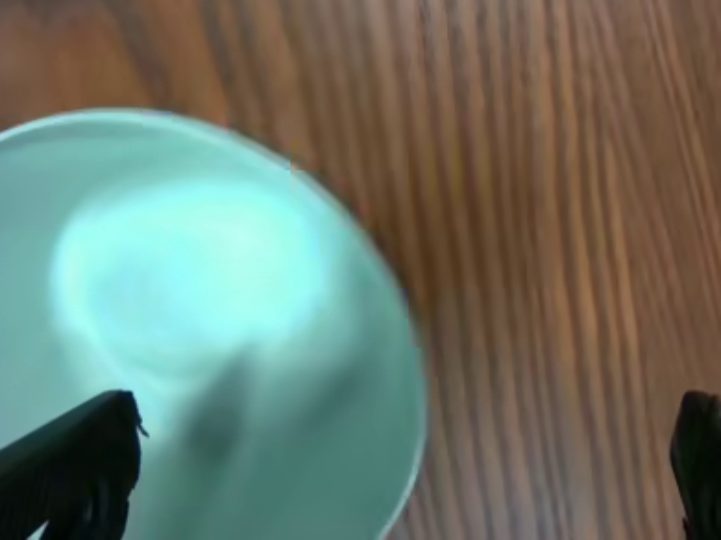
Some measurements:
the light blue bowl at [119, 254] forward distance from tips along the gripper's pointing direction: 0.074 m
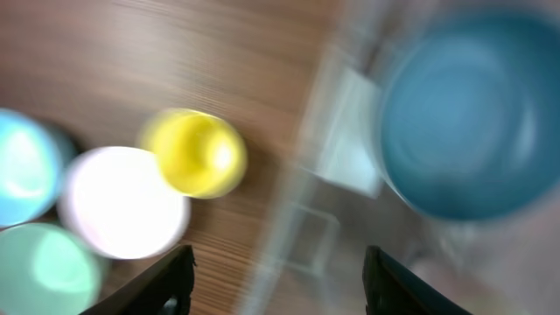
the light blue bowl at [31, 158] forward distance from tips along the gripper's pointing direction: 0.220 m
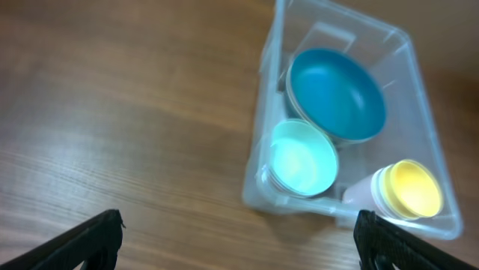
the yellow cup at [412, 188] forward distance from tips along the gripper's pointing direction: 0.187 m
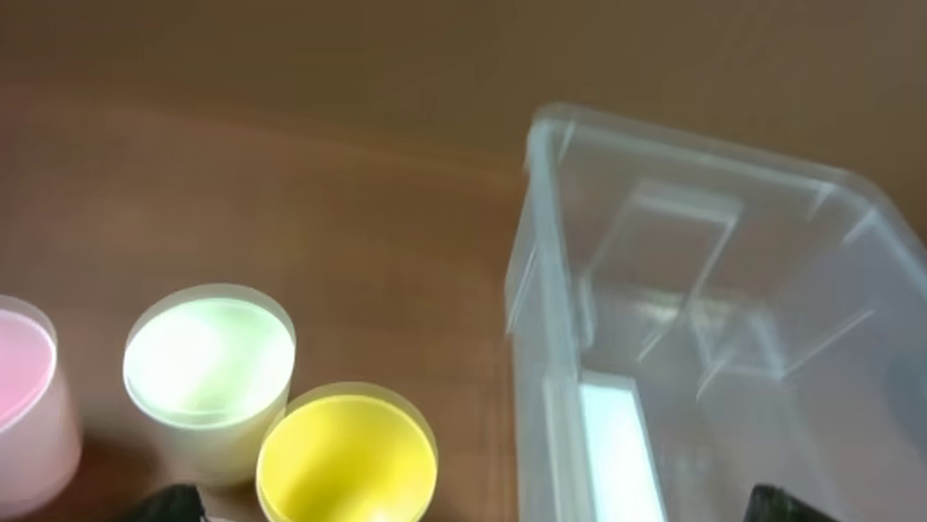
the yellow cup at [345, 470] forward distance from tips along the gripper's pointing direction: 0.159 m
